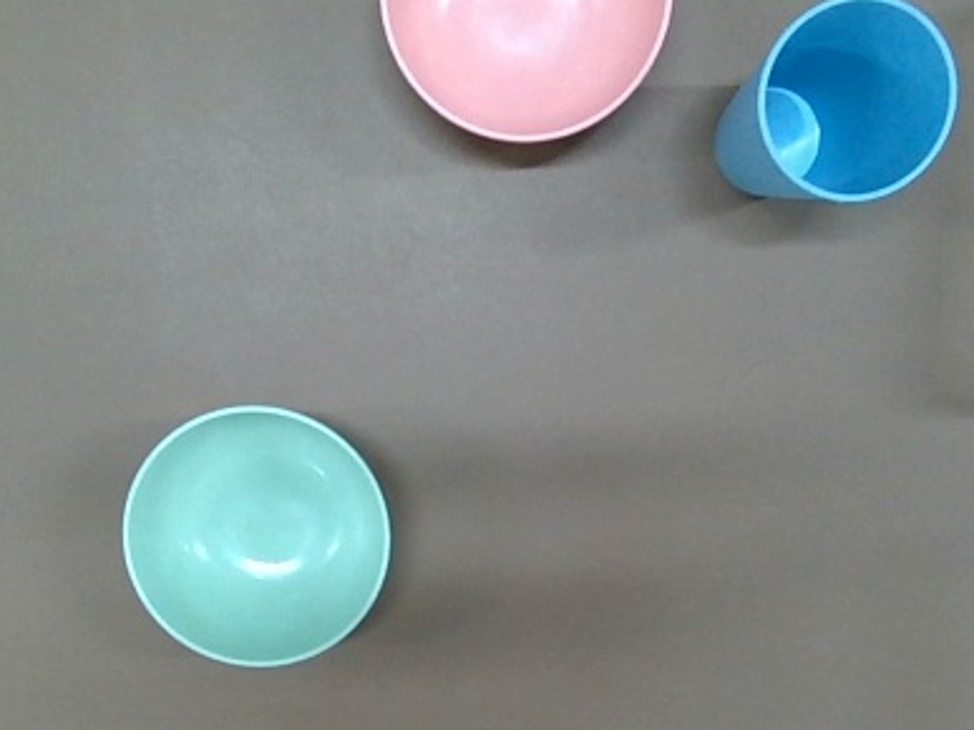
When the green bowl near column 255, row 517 is moved to the blue cup near column 846, row 109, is the motion up or down in the image?
up

The green bowl near column 255, row 517 is the destination. Which way should the blue cup near column 846, row 109 be pushed: left or right?
left

The gripper's maximum opening is 70 mm. Is the green bowl near column 255, row 517 too wide to go between the fingers? True or false?
True

